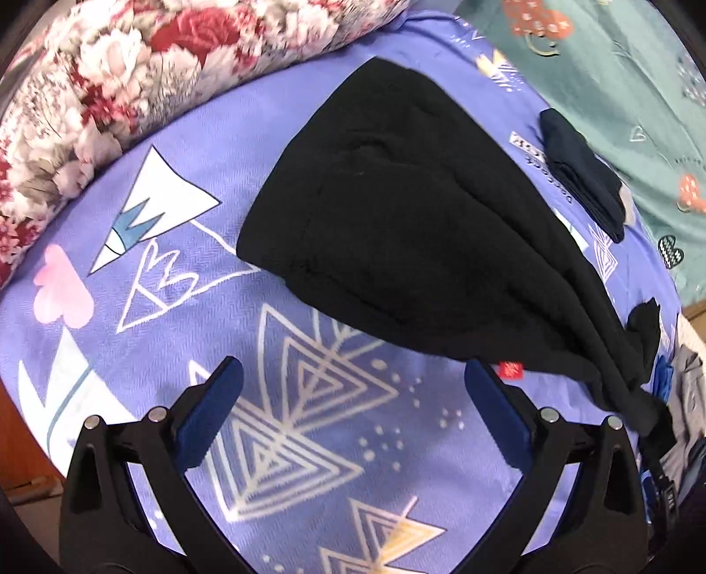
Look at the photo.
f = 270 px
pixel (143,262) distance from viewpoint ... 5 inches
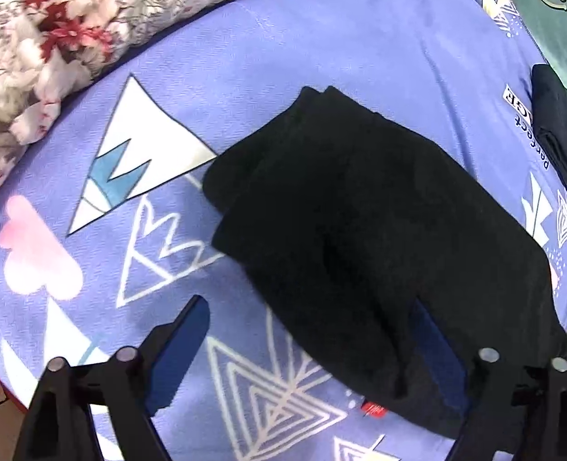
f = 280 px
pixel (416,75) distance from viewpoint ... 9 inches
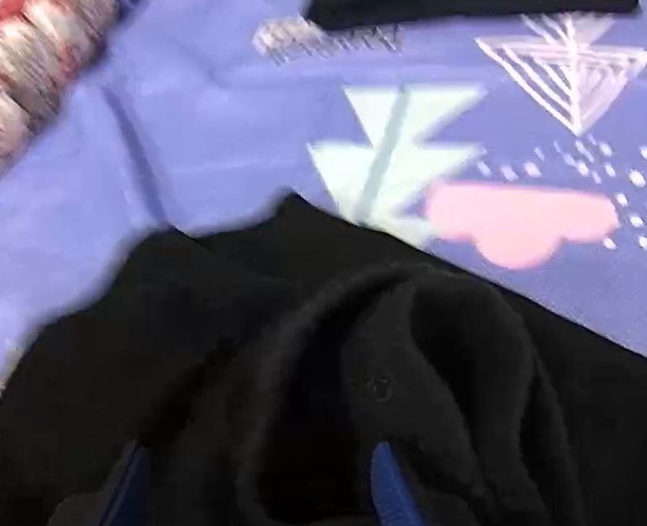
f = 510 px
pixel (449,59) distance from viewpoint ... 12 inches
